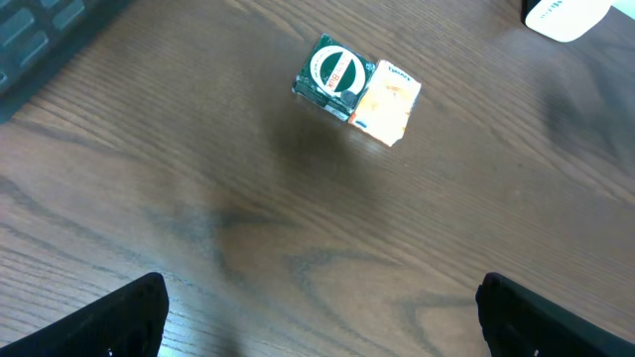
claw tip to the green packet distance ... 25 centimetres.
